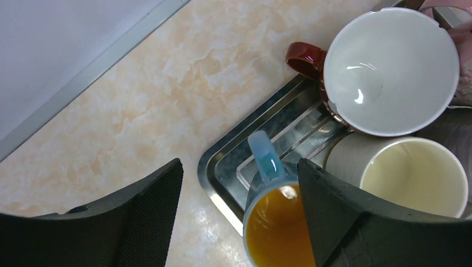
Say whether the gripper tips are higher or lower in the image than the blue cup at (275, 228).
higher
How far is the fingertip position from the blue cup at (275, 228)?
4 inches
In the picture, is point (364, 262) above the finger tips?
no
